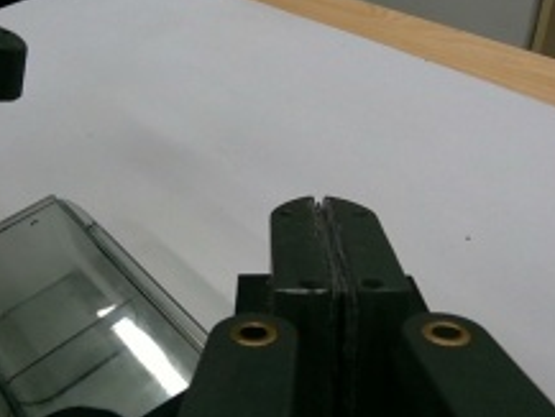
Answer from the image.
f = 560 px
distance from camera to pixel 517,200?
[A] 205 mm
[B] 297 mm
[C] 623 mm
[D] 430 mm

B

the camera and pixel 451,11 less than 2700 mm apart?
[A] No
[B] Yes

B

Tell me the distance from the viewpoint to pixel 453,147.
[A] 182 mm
[B] 337 mm
[C] 621 mm
[D] 1146 mm

B

